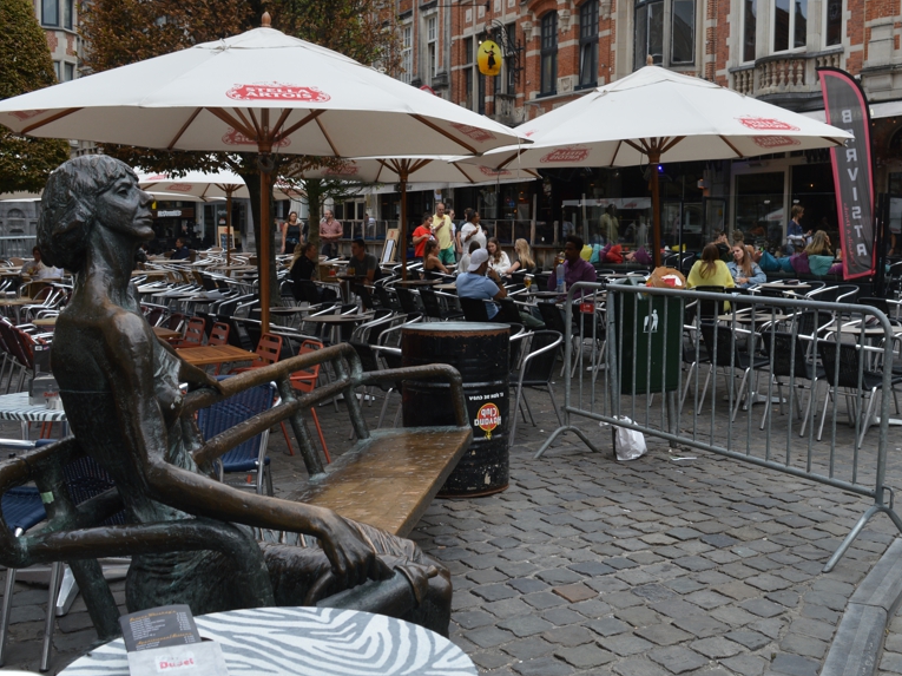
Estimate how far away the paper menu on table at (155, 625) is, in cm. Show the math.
Opposite edges: (122, 633), (195, 623)
Physical size ≈ 15.1 cm
Size in pixels = √((195 - 122)² + (633 - 623)²) = 74 px
Focal length ≈ 1020 px
Depth = focal length · physical size / size in pixels = 1020 · 15.1 / 74 = 208.1 cm
